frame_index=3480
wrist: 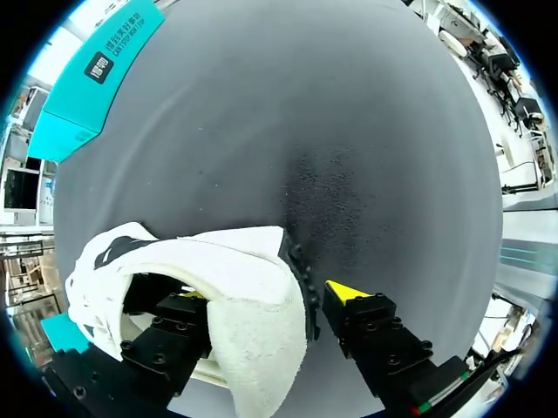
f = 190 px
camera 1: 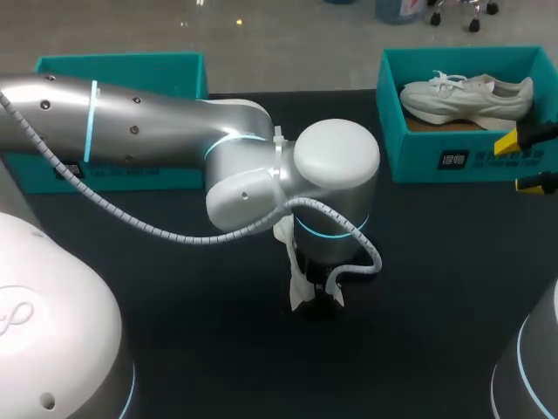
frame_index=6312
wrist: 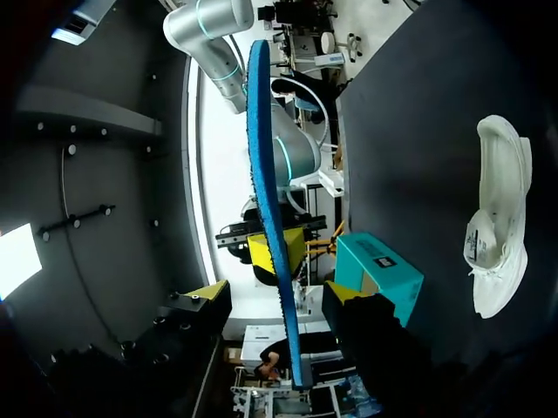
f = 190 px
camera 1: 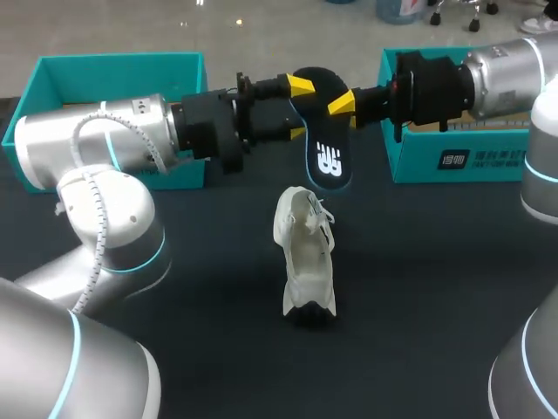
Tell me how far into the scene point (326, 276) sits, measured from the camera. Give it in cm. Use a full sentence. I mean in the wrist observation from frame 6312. Measured from the camera, point (326, 276) is 337.3 cm away.
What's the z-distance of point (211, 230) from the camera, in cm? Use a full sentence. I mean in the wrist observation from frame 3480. The distance from the camera to point (211, 230) is 15.1 cm.
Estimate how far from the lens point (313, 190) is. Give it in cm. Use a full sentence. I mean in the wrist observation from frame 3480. In camera coordinates, point (313, 190) has a depth of 14.5 cm.
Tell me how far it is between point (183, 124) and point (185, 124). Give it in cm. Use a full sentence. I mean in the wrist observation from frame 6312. Point (185, 124) lies at a distance from point (183, 124) of about 3.6 cm.
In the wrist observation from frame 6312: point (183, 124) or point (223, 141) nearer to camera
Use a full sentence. When point (183, 124) and point (223, 141) are compared by distance to the camera, the closer is point (183, 124).
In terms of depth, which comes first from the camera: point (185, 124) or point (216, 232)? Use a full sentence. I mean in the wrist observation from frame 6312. From the camera's viewpoint, the closer of point (185, 124) and point (216, 232) is point (185, 124).
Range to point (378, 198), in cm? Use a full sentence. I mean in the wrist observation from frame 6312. The camera is separated from point (378, 198) by 58.9 cm.
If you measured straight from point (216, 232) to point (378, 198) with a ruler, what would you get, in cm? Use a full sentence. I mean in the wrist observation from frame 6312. The 3D distance between point (216, 232) and point (378, 198) comes to 317.0 cm.
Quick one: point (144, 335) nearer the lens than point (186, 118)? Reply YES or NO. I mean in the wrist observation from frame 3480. YES
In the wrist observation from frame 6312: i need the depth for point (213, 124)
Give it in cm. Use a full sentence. Seen from the camera, point (213, 124) lies at a depth of 292.7 cm.
